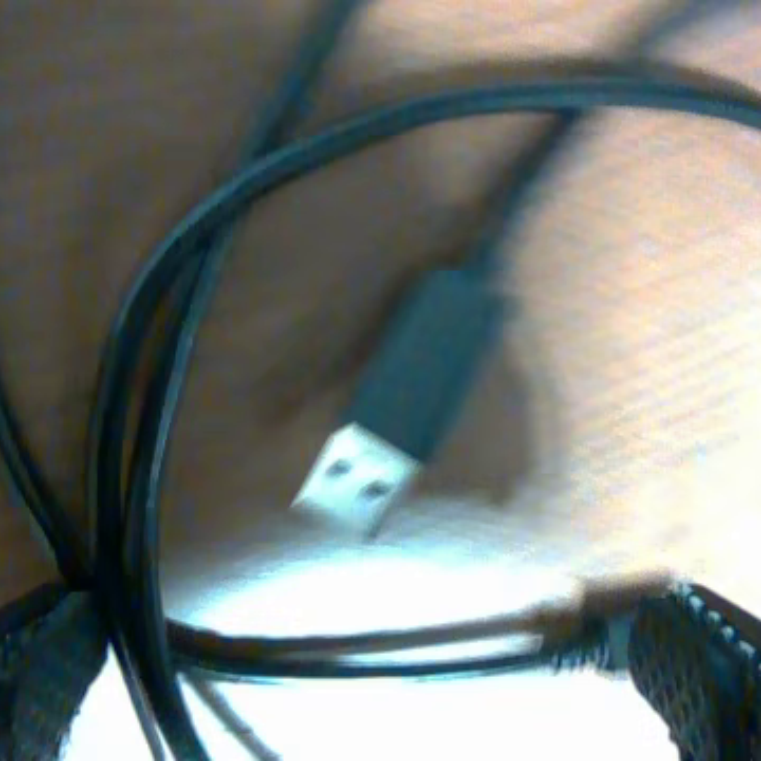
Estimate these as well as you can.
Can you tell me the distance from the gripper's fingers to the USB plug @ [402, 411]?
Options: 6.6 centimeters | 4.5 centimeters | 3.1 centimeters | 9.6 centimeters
3.1 centimeters

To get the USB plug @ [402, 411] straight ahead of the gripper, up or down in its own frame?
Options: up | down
up

